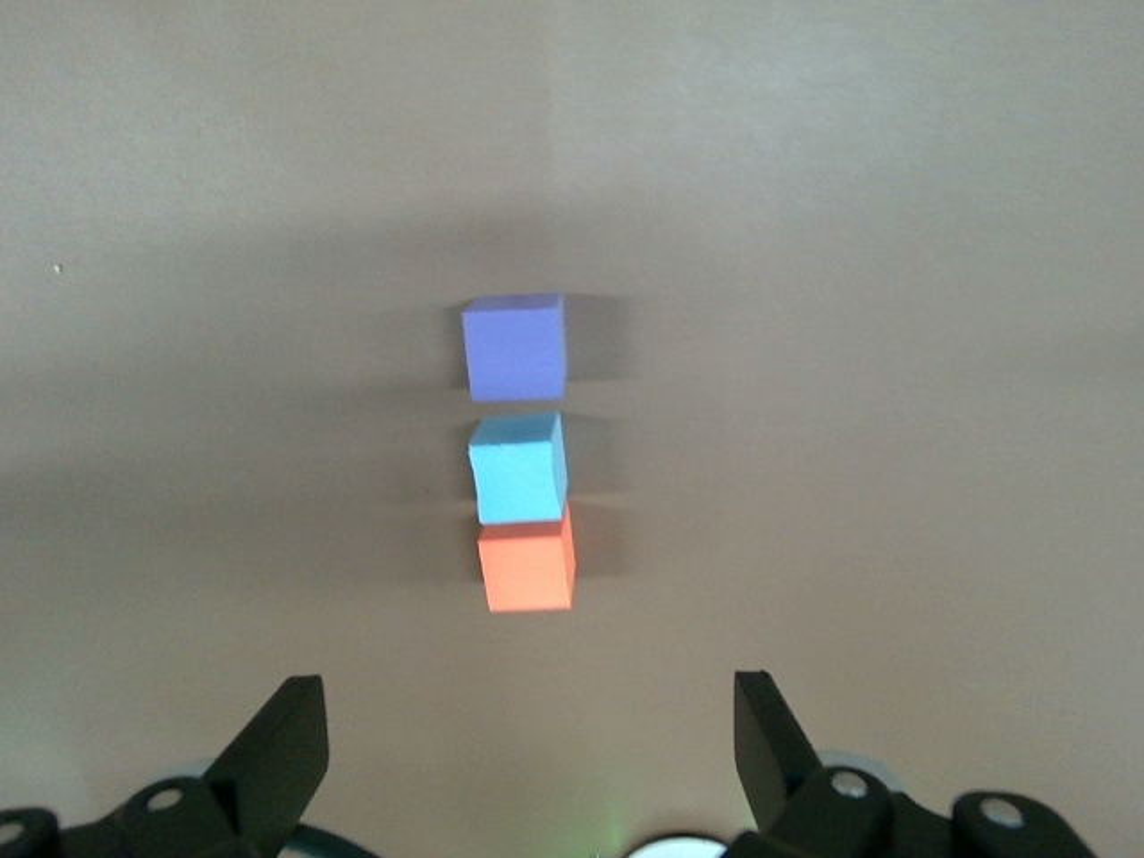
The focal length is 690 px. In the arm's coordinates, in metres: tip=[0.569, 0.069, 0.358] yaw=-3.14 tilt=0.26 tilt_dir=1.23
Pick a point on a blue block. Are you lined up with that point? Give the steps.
Blue block: pixel (519, 463)
Going straight down, the gripper lands at: (600, 339)
Offset right in the picture ≈ -0.053 m
Offset up in the picture ≈ -0.074 m
Picture right, in the arm's axes = (cos(yaw), sin(yaw)) = (cos(-3.14), sin(-3.14)) = (-1.000, -0.002)
Picture up, in the arm's axes = (-sin(yaw), cos(yaw)) = (0.002, -1.000)
Move = offset right · picture right + offset up · picture up = -0.053 · (-1.000, -0.002) + (-0.074) · (0.002, -1.000) = (0.053, 0.074) m
Goal = tip + move = (0.569, 0.069) + (0.053, 0.074) = (0.622, 0.143) m
Distance to move = √(0.053² + 0.074²) = 0.091 m
Lined up (within 0.02 m)? 0.091 ≥ 0.02, so no
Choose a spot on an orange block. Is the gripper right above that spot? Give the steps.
Orange block: pixel (526, 558)
Going straight down, the gripper lands at: (600, 339)
Offset right in the picture ≈ -0.050 m
Offset up in the picture ≈ -0.149 m
Picture right, in the arm's axes = (cos(yaw), sin(yaw)) = (cos(-3.14), sin(-3.14)) = (-1.000, -0.002)
Picture up, in the arm's axes = (-sin(yaw), cos(yaw)) = (0.002, -1.000)
Move = offset right · picture right + offset up · picture up = -0.050 · (-1.000, -0.002) + (-0.149) · (0.002, -1.000) = (0.050, 0.149) m
Goal = tip + move = (0.569, 0.069) + (0.050, 0.149) = (0.619, 0.218) m
Distance to move = √(0.050² + 0.149²) = 0.157 m
Lined up (within 0.02 m)? 0.157 ≥ 0.02, so no
